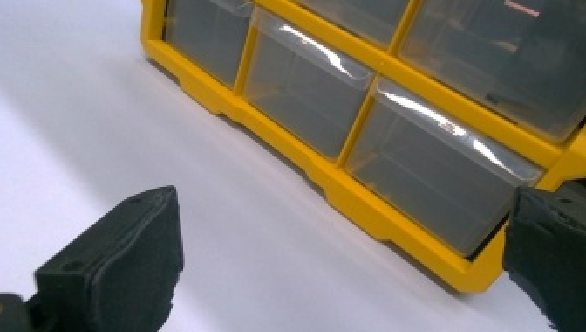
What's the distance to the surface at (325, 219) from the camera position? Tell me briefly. The surface at (325, 219) is at a depth of 28 centimetres.
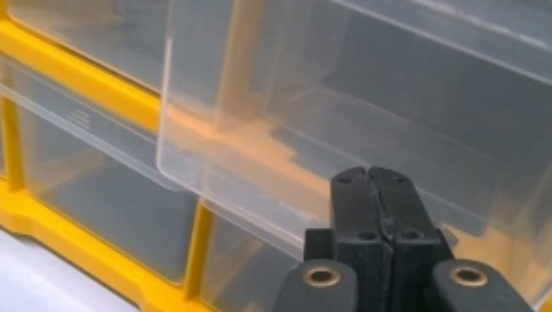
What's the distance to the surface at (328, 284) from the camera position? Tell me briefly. The surface at (328, 284) is at a depth of 7 centimetres.
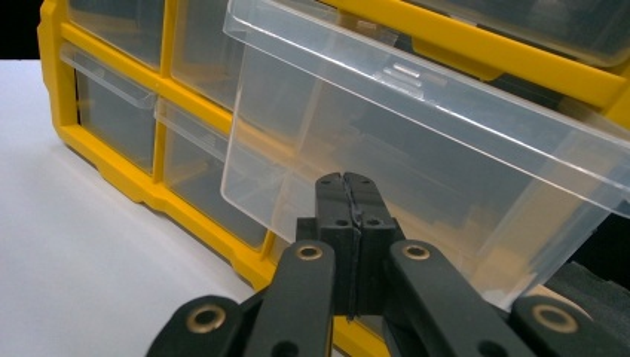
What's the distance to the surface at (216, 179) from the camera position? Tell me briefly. The surface at (216, 179) is at a depth of 24 centimetres.
